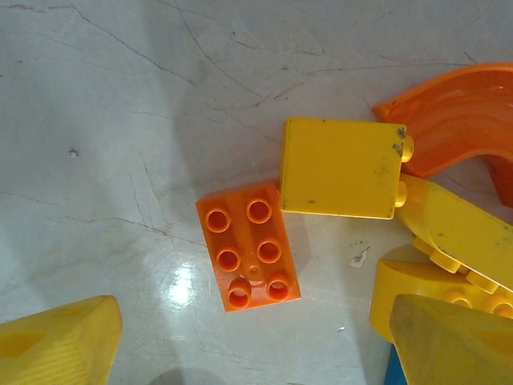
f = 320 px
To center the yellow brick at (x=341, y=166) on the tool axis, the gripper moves 29 mm to the right and 35 mm up.
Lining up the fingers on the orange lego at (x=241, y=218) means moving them 5 mm to the left and 11 mm up.
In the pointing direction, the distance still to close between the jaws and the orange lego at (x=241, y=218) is 36 mm.
